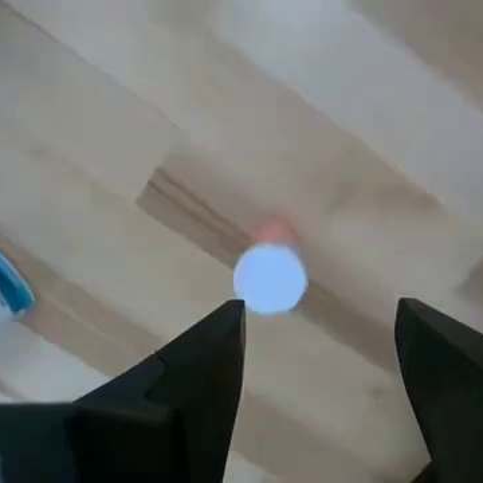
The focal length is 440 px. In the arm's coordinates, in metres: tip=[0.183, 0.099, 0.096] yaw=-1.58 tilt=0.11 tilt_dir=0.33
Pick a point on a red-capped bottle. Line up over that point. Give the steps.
Red-capped bottle: pixel (270, 279)
Going straight down, the gripper lands at: (313, 225)
Gap right in the image: about -0.017 m
Gap up in the image: about -0.008 m
Image right, in the arm's axes = (cos(yaw), sin(yaw)) = (cos(-1.58), sin(-1.58)) = (-0.009, -1.000)
Image up, in the arm's axes = (-sin(yaw), cos(yaw)) = (1.000, -0.009)
Move = gap right * image right + gap up * image up = -0.017 * (-0.009, -1.000) + (-0.008) * (1.000, -0.009) = (-0.008, 0.017) m
Target = tip + move = (0.183, 0.099) + (-0.008, 0.017) = (0.175, 0.116) m
Distance to move = sqrt((-0.008)^2 + 0.017^2) = 0.019 m
Lined up before the move (within 0.02 m)? 0.019 < 0.02, so yes
